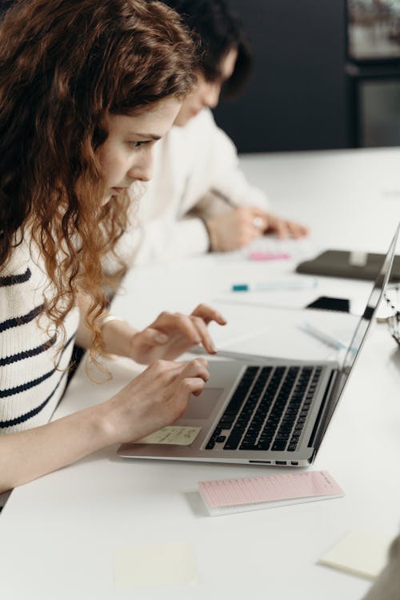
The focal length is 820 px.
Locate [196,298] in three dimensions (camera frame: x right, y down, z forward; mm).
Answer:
(-7, -4, 1655)

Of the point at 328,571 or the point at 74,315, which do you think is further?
the point at 74,315

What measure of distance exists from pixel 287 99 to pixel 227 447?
3875mm

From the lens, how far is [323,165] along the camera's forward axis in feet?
9.30

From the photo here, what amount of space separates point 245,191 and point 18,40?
1429mm

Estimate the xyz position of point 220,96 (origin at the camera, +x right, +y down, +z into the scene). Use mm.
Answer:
(58, -583, 2348)

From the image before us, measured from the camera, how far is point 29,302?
104cm

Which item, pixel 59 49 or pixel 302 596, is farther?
pixel 59 49

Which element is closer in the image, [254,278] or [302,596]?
[302,596]

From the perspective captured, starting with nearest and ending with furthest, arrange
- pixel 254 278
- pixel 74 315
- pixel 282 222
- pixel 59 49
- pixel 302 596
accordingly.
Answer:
pixel 302 596
pixel 59 49
pixel 74 315
pixel 254 278
pixel 282 222

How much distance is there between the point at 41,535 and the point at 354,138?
4.14 m

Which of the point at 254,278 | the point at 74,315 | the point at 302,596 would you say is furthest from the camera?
the point at 254,278

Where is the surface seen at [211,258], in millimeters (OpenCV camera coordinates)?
(28, -101, 1966)

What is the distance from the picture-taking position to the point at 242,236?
2008 mm

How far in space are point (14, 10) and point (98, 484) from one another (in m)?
0.60

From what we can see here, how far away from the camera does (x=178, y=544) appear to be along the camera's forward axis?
32.0 inches

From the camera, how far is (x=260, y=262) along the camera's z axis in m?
1.91

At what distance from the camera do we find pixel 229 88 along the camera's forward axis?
2295 mm

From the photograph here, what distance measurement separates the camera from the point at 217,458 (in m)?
0.96

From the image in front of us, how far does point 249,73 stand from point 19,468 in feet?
5.25

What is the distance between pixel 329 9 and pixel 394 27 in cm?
41

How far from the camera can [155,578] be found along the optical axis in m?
0.77

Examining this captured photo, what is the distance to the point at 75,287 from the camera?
1105mm
